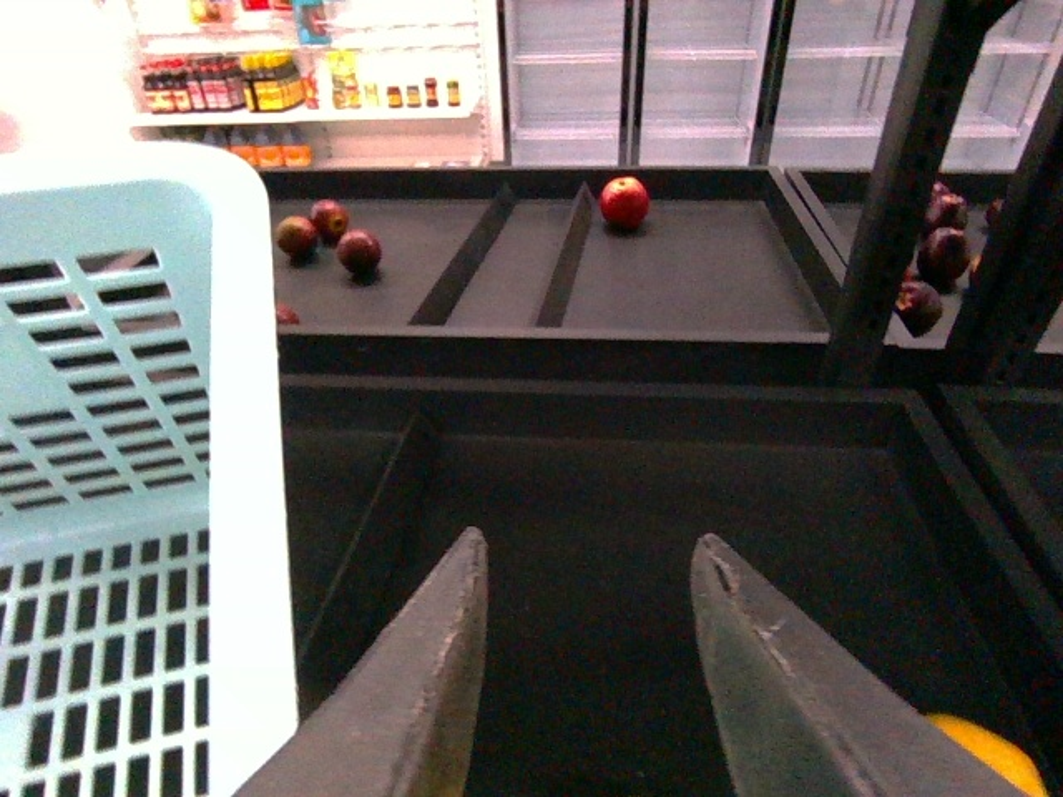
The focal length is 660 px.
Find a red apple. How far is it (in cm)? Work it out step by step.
Pixel: (359, 253)
Edge pixels: (343, 236), (376, 269)
Span in pixels = sqrt((376 - 343)**2 + (269 - 236)**2) = 47 px
Actual span ~ 7.9 cm
Distance from the camera = focal length * actual span / span in pixels = 660 * 7.9 / 47 = 110.9 cm
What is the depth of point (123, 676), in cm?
31.6
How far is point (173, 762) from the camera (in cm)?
29.2
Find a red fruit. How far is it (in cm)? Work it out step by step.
Pixel: (625, 198)
Edge pixels: (624, 176), (624, 229)
Span in pixels = 229 - 176 = 53 px
Actual span ~ 10.2 cm
Distance from the camera = focal length * actual span / span in pixels = 660 * 10.2 / 53 = 127.0 cm
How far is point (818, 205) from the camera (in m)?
1.221
